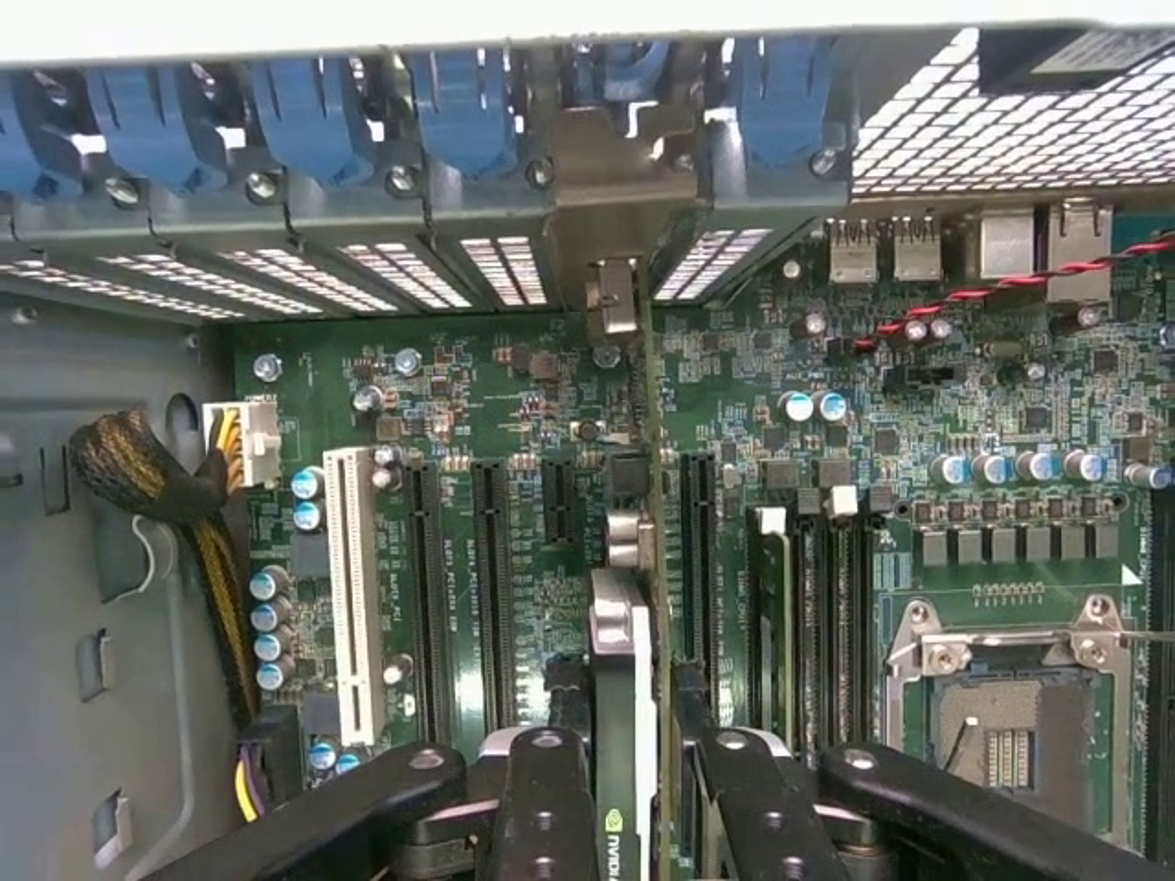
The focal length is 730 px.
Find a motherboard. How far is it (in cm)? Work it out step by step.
Position in the image: (907, 524)
Edges: (281, 482), (1154, 548)
Span in pixels = √((1154 - 281)² + (548 - 482)²) = 875 px
Physical span ≈ 26.6 cm
Depth = focal length · physical span / span in pixels = 730 · 26.6 / 875 = 22.2 cm
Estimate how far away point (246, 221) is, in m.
0.10
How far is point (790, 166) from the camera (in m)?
0.10
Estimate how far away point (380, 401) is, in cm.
21.5
